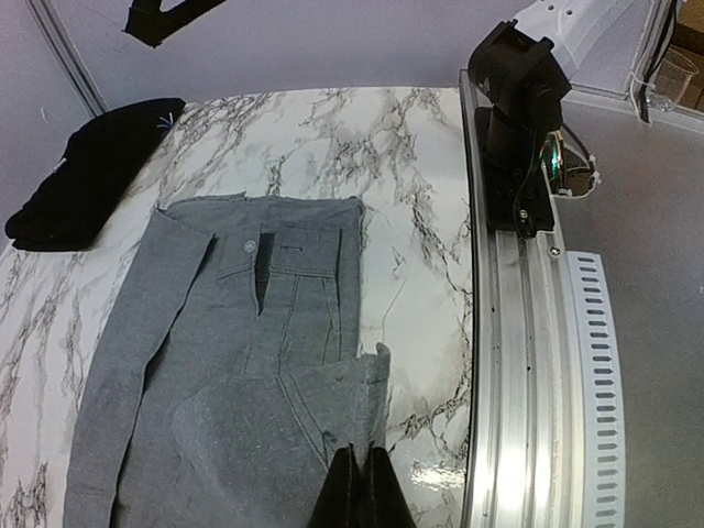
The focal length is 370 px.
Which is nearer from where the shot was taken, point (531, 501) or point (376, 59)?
point (531, 501)

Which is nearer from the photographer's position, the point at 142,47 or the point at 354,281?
the point at 354,281

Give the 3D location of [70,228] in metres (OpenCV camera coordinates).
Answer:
(-0.365, -0.055, 0.371)

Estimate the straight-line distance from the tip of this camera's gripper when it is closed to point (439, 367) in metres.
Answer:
0.19

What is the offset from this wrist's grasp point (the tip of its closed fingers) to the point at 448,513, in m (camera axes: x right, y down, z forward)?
(0.061, 0.114, 0.121)

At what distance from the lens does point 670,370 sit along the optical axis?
23.9 cm

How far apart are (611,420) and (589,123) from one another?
0.39 meters

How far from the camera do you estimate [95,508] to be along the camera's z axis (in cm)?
21.5

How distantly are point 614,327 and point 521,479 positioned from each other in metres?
0.15

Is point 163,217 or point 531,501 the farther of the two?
point 163,217

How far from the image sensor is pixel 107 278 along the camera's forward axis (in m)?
0.36

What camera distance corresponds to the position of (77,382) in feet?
0.96

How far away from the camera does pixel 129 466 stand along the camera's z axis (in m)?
0.24

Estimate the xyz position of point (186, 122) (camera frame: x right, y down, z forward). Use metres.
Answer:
(-0.267, -0.230, 0.501)

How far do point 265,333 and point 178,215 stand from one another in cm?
19.1

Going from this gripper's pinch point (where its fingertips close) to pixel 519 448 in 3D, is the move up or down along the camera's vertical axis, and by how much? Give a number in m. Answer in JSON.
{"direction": "down", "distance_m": 0.075}

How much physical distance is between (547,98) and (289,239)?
0.26 meters

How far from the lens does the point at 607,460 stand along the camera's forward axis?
21.4cm

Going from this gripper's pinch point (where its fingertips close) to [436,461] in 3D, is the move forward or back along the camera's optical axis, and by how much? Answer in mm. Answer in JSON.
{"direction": "forward", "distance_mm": 142}

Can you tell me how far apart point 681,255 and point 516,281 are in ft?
0.69

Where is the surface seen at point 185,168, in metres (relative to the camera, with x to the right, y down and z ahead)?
(-0.226, -0.133, 0.436)

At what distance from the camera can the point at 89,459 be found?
23.9 centimetres

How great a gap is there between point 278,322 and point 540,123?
0.914 ft

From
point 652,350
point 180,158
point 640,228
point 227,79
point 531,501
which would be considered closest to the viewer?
point 531,501

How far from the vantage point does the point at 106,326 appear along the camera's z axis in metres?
0.30

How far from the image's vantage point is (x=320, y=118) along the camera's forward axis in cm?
45.3

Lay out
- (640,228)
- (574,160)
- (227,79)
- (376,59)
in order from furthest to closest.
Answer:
1. (227,79)
2. (376,59)
3. (574,160)
4. (640,228)
